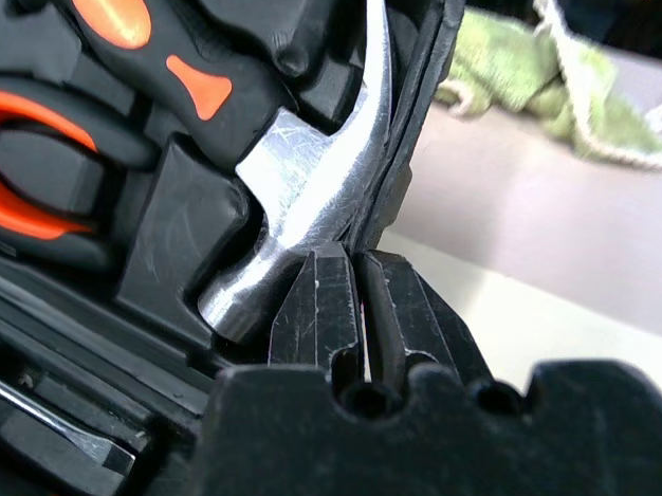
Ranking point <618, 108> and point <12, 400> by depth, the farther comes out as point <618, 108>.
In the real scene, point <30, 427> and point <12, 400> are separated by 11 millimeters, point to point.
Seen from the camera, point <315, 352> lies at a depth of 69 millimeters.
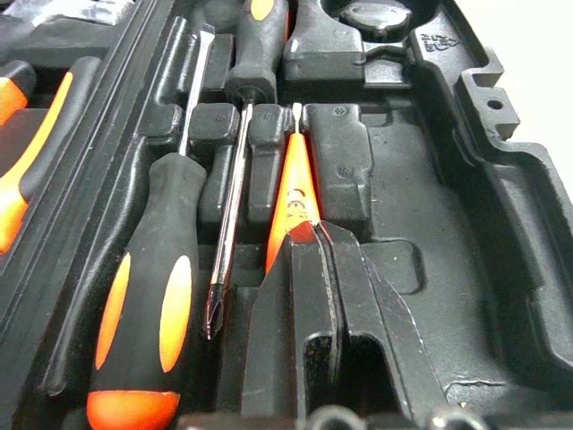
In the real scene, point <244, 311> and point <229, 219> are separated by 30 millimeters, point to point.
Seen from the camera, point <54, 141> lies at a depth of 116 millimeters.
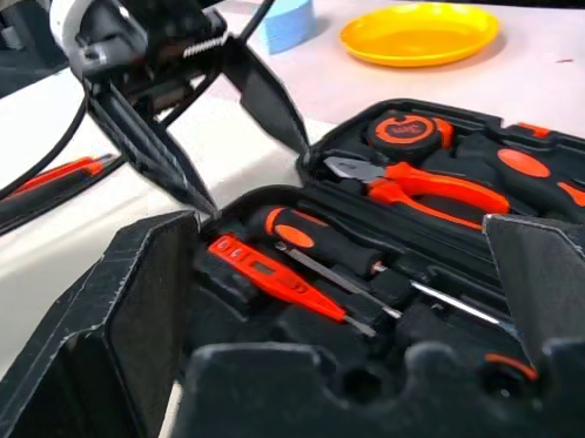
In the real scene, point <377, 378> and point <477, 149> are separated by 291 millimeters, point to point.
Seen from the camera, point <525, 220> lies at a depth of 85 millimeters.
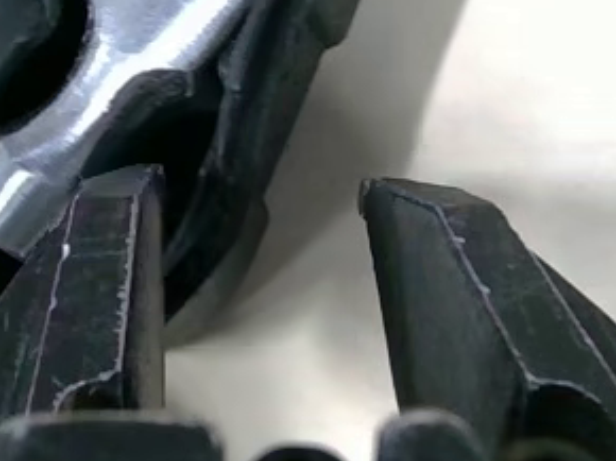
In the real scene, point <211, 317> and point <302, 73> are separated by 40 millimeters, point to point.
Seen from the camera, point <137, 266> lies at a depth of 82 millimeters.
